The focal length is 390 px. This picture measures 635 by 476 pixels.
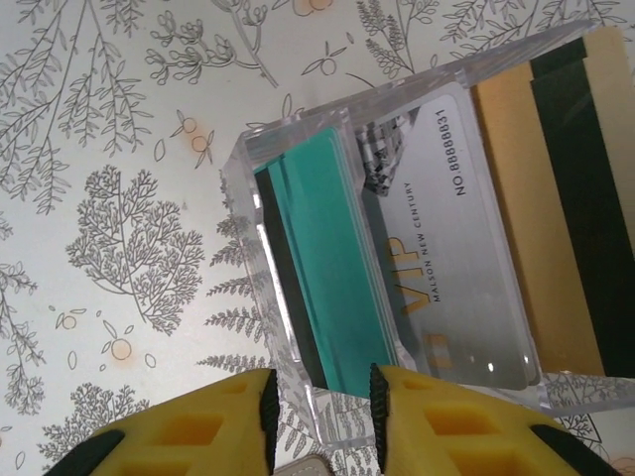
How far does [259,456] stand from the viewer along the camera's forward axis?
0.078 metres

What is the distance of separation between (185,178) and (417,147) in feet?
0.328

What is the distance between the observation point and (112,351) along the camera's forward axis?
16.8 cm

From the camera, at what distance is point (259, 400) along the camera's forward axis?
0.078 metres

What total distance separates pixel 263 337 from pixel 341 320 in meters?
0.051

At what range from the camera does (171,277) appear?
16.6 centimetres

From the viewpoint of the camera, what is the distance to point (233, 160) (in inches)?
6.30

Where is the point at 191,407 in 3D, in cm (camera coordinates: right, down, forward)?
(-2.4, 3.2, 7.2)

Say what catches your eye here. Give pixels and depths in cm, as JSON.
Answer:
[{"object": "teal card", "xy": [332, 269], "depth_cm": 12.7}, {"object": "silver VIP card", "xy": [446, 249], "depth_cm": 11.5}]

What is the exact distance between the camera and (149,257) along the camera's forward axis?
166 mm

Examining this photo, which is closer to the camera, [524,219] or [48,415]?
[524,219]

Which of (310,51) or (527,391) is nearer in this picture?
(527,391)

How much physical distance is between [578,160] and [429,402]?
0.077 meters

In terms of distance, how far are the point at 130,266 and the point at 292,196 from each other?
8.3cm

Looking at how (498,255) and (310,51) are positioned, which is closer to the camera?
(498,255)

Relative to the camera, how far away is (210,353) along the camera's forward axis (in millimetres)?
167

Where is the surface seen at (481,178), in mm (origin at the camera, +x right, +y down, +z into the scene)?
(44, -16, 104)

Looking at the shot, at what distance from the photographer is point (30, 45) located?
16.4 centimetres
